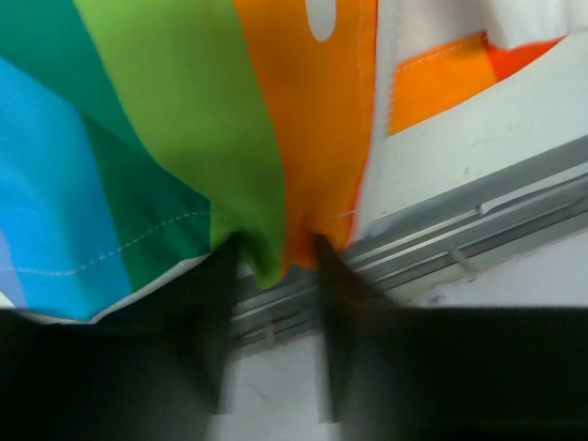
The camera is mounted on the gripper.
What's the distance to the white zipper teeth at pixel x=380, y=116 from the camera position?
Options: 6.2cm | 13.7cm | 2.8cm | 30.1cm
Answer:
13.7cm
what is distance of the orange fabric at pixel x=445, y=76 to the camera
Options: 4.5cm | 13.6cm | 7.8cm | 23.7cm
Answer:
13.6cm
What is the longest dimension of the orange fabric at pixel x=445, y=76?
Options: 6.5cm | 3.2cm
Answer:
3.2cm
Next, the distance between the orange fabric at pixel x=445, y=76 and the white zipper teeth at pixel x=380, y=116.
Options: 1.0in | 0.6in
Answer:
1.0in
